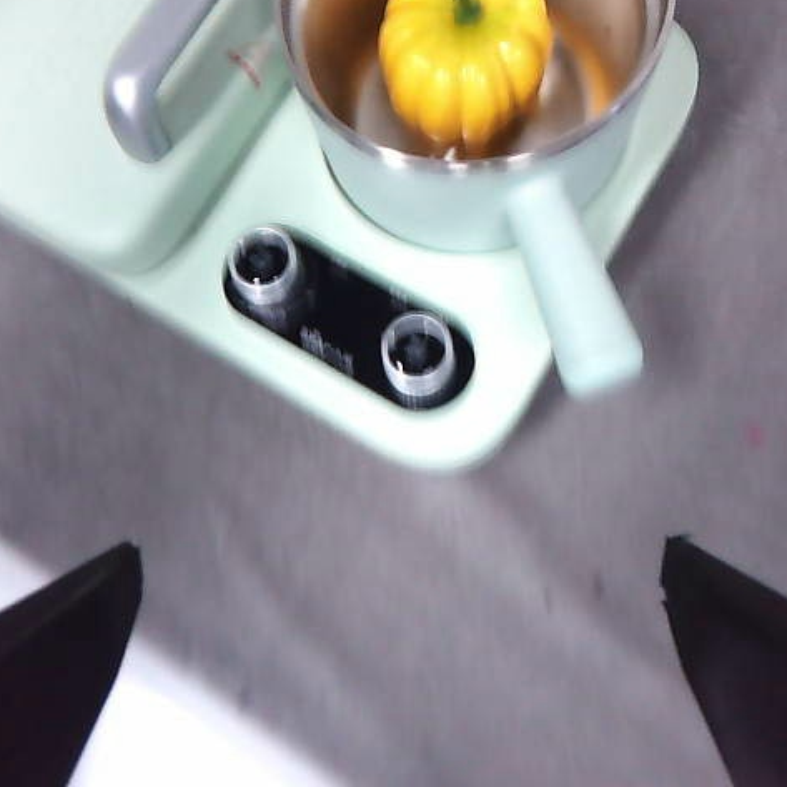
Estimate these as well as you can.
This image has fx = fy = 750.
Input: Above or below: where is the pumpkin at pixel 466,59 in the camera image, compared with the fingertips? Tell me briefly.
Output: In the camera image, the pumpkin at pixel 466,59 is above the fingertips.
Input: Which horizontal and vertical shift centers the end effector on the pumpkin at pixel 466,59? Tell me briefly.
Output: 2.8 centimeters right and 8.6 centimeters up, roughly.
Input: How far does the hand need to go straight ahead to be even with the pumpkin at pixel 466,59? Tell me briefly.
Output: 25.5 centimeters forward.
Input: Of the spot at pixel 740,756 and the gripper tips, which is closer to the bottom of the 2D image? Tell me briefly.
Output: The spot at pixel 740,756 is nearer the bottom of the 2D image than the gripper tips.
